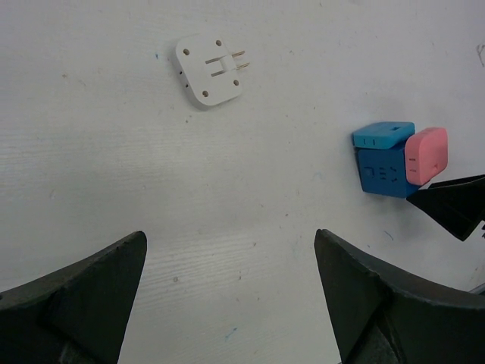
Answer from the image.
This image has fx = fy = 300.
Determine whether a 0.32 m forward translation of the gripper leaves the fingertips short of the point level with the blue cube at [381, 167]. Reply YES or NO.
NO
gripper close to the plug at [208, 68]: should it move right or left to line up?
Left
With respect to the picture, does the plug head down or up to reach the pink block at [427, 147]?
Down
right or left: where does the blue cube at [381, 167] have to go to get to the plug?
Left
To widen the gripper's gap from the pink block at [427, 147], is a move to the left or to the right needed?
Left
Does pushing the gripper 0.33 m ahead make its fingertips undershoot the pink block at [427, 147]? Reply YES or NO.
NO
Image-space vertical direction needed to move the plug onto the blue cube at [381, 167]: up or down?
Down
